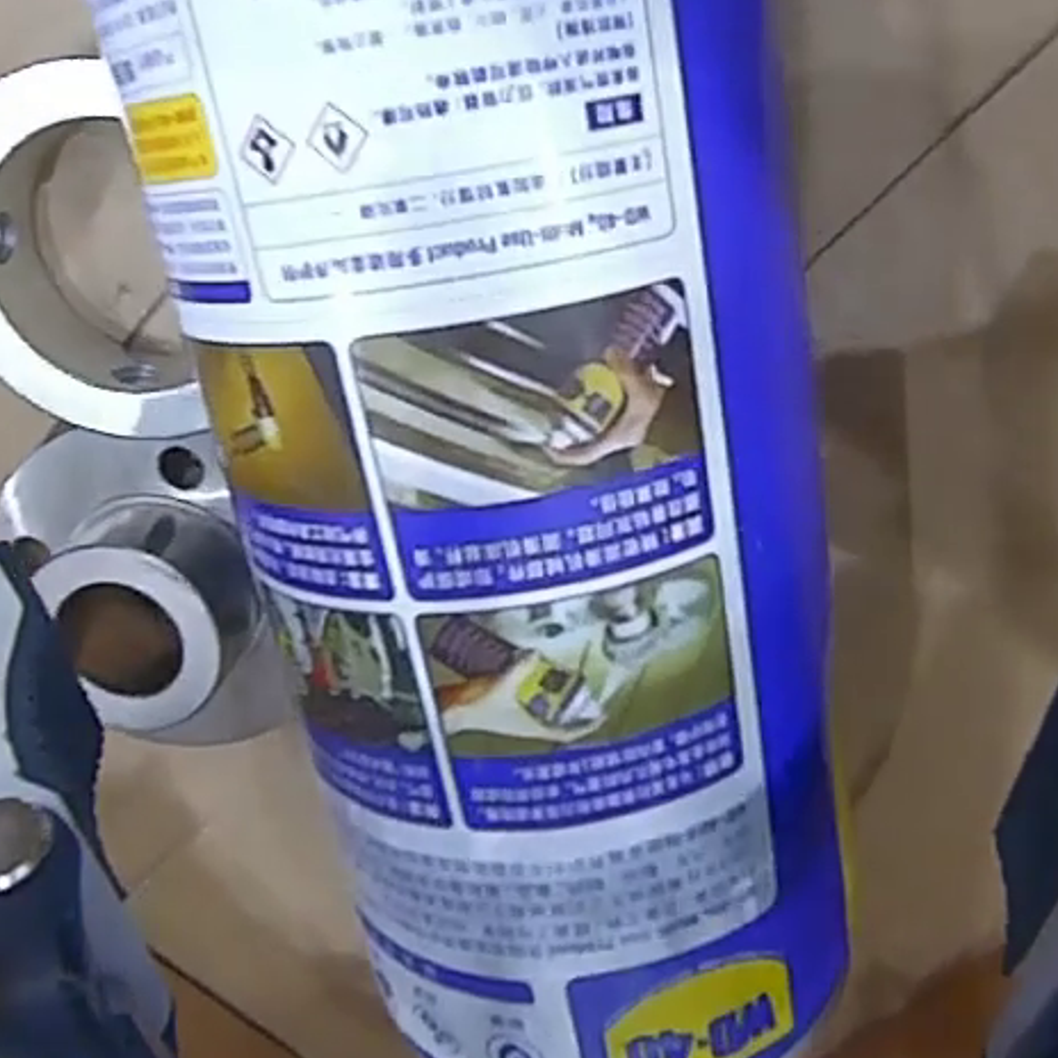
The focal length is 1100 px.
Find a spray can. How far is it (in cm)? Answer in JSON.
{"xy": [372, 192], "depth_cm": 8.2}
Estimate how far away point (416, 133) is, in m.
0.08
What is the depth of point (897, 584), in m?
0.17
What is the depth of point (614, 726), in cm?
9.7
